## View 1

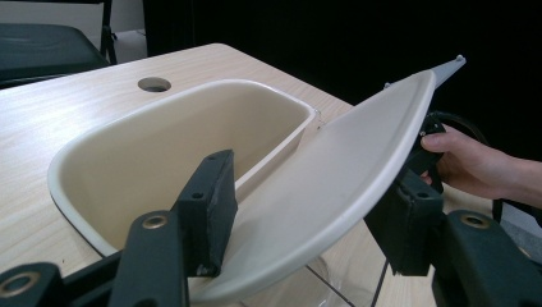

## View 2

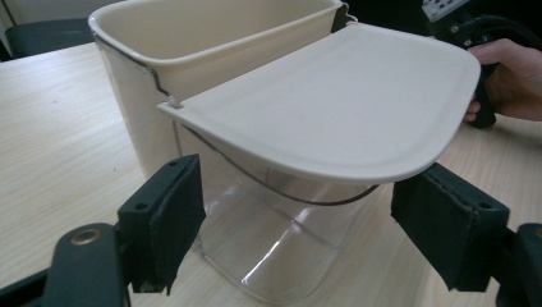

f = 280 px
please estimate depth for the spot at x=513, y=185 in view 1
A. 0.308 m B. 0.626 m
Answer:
A
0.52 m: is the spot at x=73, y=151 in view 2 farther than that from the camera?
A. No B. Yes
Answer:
A
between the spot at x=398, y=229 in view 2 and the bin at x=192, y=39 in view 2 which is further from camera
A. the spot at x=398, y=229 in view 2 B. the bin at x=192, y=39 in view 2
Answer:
A
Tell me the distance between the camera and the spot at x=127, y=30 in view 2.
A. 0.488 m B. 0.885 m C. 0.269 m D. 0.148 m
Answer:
D
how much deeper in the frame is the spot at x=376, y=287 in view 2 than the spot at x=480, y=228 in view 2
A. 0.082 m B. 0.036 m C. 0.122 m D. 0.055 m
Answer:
C
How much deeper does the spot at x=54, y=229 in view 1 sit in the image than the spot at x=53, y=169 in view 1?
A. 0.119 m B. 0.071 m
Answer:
A
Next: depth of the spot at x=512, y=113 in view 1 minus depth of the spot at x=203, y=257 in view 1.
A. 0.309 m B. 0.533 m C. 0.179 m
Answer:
B
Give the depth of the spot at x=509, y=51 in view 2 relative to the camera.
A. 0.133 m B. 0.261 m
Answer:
B
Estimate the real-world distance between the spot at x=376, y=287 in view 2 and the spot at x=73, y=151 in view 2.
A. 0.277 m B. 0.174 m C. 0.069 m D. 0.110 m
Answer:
A
